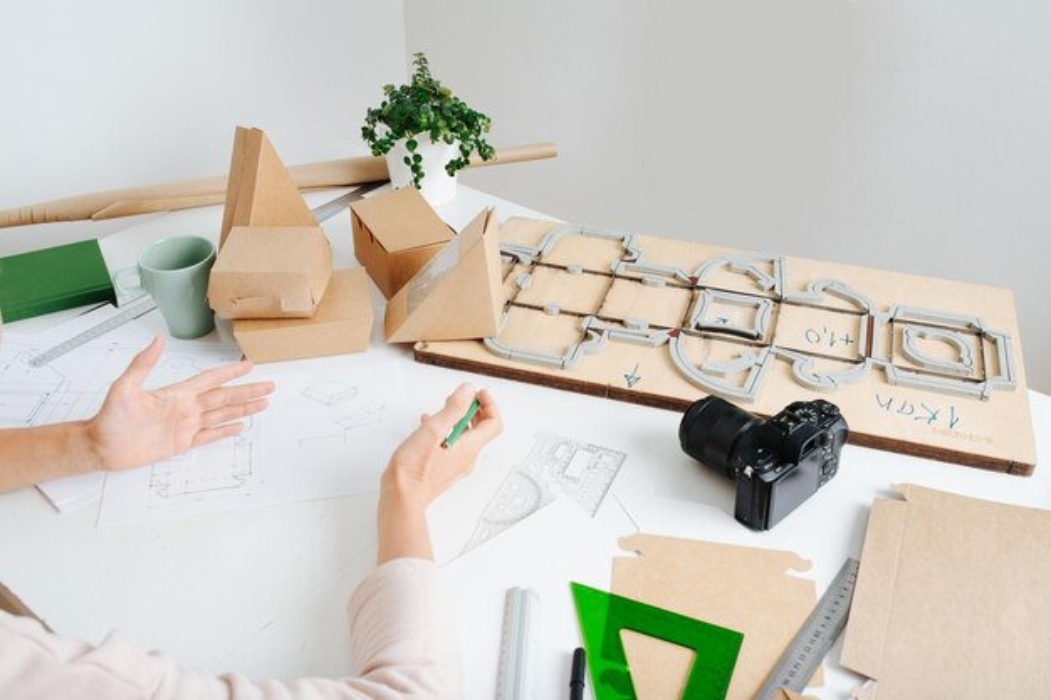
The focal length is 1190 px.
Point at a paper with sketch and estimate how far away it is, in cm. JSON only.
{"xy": [277, 450], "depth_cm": 119.1}
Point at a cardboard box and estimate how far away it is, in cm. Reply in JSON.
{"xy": [316, 331], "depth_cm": 129.9}
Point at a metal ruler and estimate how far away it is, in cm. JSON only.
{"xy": [150, 302], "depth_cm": 142.5}
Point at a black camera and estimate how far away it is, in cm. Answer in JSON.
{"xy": [766, 454], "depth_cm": 110.4}
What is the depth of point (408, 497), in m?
1.09
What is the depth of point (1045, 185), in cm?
178.1
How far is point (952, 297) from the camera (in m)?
1.37
